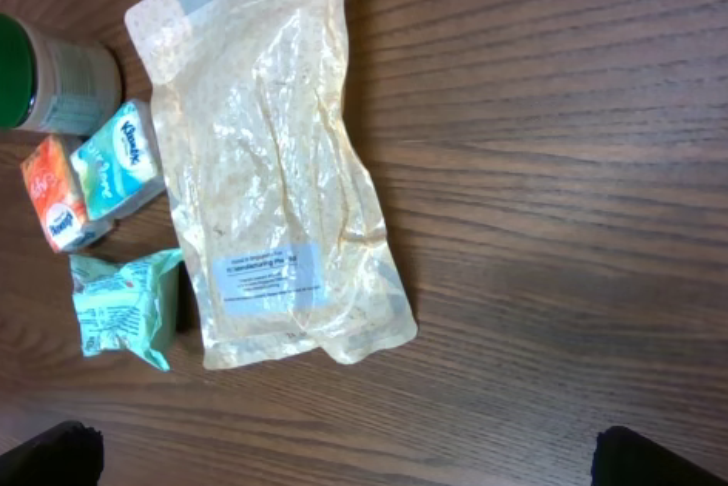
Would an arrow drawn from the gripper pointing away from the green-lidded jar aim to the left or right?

right

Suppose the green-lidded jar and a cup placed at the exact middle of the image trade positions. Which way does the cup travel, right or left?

left

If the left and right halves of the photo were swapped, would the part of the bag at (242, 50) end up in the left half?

no

